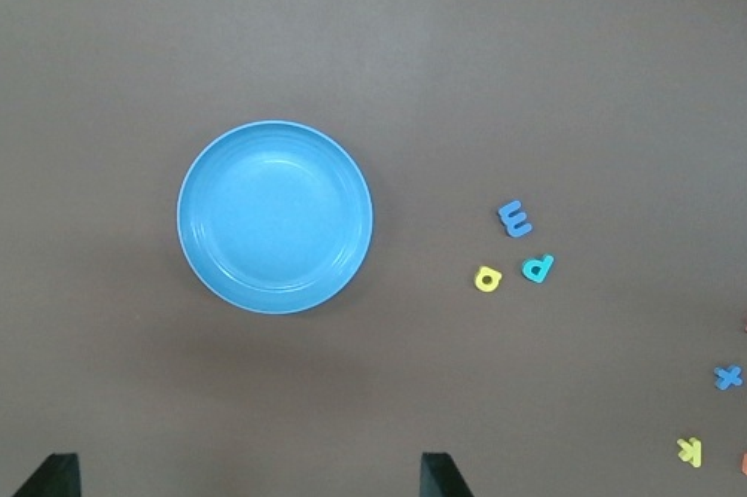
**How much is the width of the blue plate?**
Approximately 19.9cm.

